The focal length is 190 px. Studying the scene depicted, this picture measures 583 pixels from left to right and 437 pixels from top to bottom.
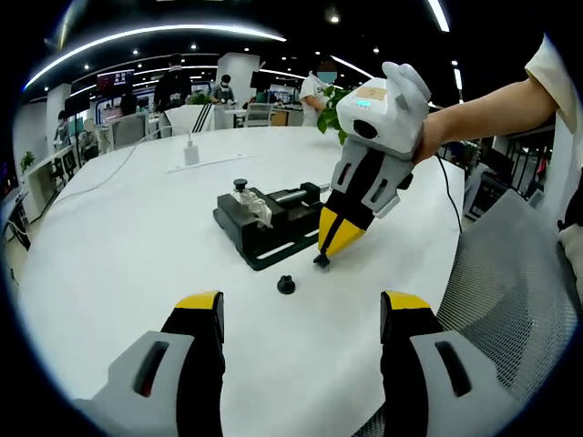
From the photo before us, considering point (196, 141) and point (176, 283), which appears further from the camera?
point (196, 141)

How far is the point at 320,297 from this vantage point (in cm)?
18.0

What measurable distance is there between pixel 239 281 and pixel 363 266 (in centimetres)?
14.8

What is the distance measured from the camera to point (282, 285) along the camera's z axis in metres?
0.18

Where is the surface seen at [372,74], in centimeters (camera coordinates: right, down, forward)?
(210.3, -398.3, 422.0)

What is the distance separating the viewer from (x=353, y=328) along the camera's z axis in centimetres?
15.0

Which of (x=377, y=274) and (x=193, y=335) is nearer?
(x=193, y=335)

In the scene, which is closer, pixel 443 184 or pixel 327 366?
pixel 327 366

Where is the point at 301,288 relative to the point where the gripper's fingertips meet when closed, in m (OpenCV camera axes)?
(-0.001, 0.020, 0.072)

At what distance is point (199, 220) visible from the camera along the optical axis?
0.26m

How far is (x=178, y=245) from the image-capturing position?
210 mm

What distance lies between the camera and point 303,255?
230 millimetres

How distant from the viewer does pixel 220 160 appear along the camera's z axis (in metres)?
0.50

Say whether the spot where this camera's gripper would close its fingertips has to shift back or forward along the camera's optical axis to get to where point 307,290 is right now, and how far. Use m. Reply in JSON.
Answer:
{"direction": "forward", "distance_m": 0.070}

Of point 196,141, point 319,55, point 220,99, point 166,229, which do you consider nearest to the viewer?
point 166,229

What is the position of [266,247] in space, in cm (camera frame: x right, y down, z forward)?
(-3.9, 4.2, 22.8)

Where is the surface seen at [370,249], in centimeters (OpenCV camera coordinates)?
(9.9, 5.2, 25.1)

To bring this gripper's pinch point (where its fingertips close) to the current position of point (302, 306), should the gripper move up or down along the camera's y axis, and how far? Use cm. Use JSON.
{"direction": "down", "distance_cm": 3.1}

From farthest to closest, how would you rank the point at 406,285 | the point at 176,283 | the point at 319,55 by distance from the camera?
the point at 319,55 > the point at 406,285 > the point at 176,283

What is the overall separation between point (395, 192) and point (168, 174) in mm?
487

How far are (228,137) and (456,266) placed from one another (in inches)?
37.66

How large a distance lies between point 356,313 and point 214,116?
1.26 m

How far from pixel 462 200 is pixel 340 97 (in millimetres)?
627

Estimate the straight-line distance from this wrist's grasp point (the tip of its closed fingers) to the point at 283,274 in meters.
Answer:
0.09

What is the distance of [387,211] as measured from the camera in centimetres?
17.6

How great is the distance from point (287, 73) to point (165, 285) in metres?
6.63

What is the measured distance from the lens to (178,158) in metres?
0.51
